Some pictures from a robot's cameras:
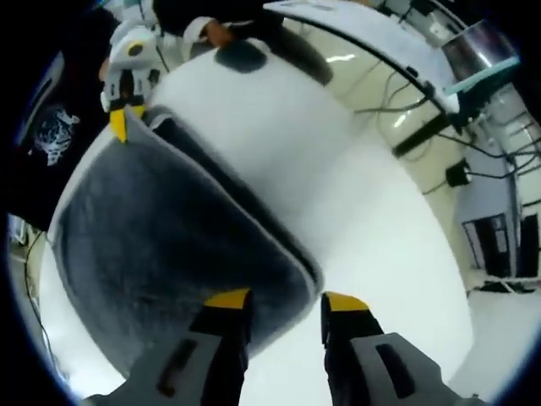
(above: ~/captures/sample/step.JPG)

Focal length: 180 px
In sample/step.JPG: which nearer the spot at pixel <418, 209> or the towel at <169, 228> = towel at <169, 228>
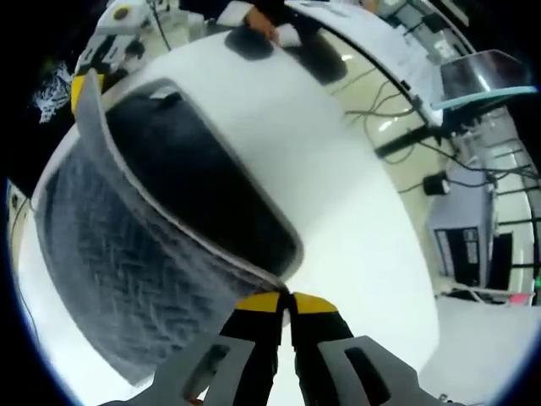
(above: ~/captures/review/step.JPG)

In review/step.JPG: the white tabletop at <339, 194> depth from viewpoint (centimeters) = 23
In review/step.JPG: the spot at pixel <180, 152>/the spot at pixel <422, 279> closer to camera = spot at pixel <180, 152>
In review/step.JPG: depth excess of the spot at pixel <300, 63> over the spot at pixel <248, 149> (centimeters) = 4
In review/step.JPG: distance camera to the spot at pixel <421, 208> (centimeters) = 148
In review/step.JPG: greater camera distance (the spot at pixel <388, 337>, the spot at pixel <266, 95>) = spot at pixel <388, 337>
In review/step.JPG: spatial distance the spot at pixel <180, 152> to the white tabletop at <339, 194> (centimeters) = 20
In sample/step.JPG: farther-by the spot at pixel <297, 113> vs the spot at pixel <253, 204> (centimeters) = 3
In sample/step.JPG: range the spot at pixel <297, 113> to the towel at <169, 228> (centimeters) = 20
